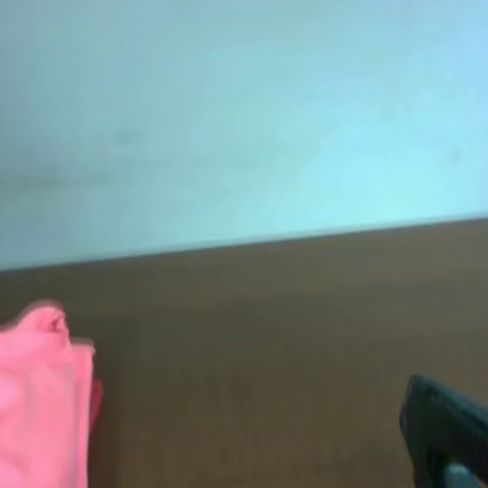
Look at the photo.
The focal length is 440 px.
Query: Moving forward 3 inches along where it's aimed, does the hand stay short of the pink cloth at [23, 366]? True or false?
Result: True.
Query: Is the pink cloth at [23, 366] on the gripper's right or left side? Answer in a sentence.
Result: Aligning the TCP with the pink cloth at [23, 366] requires a shift to the left.
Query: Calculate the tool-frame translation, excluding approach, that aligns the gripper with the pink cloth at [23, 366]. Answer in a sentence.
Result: The alignment correction needed for the pink cloth at [23, 366] in the gripper's own frame is 4.9 inches left and 6.0 inches down.
